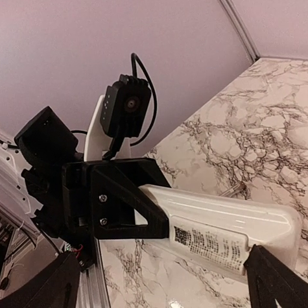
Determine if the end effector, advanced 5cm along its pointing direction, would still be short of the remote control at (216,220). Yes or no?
No
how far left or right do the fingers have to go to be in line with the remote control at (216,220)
Just about 2.9cm to the right.
